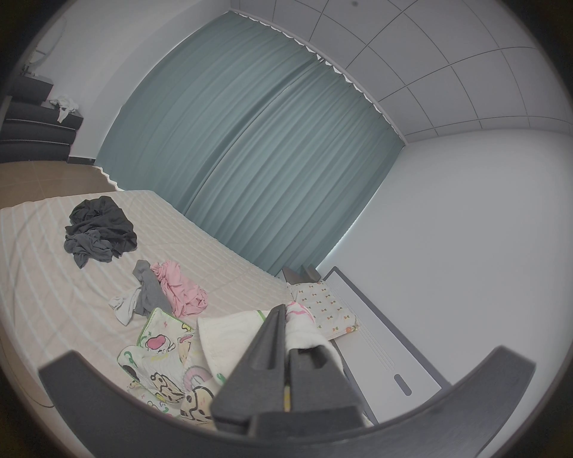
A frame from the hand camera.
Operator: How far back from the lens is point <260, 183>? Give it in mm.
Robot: 1608 mm
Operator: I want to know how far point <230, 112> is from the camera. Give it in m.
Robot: 1.356 m
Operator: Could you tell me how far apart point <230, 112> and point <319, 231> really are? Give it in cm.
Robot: 170.1 cm
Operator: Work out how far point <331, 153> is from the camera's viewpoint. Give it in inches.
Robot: 65.0 in
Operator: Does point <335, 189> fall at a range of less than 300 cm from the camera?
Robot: yes
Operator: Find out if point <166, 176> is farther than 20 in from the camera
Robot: yes
